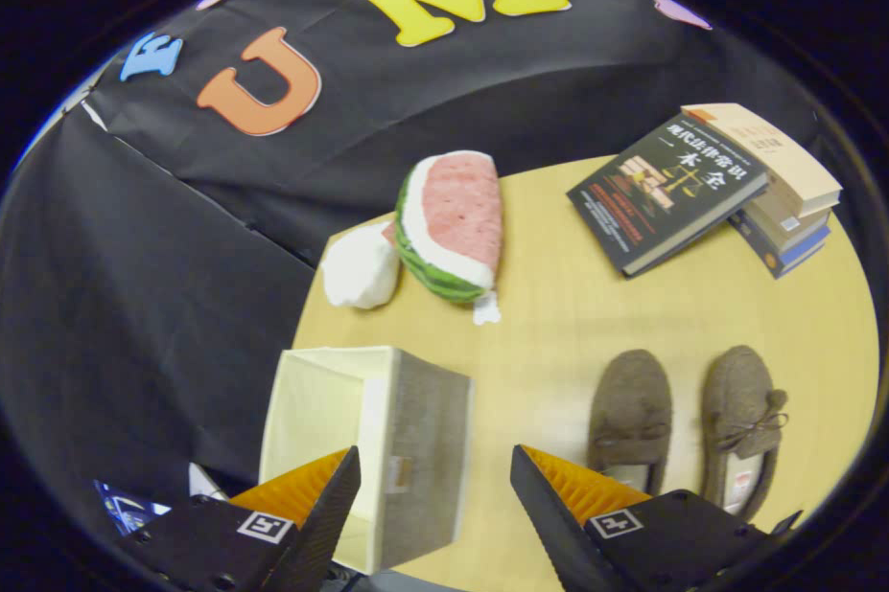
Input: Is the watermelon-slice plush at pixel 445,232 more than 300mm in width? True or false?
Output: false
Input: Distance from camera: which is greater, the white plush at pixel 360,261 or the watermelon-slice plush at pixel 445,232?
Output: the white plush
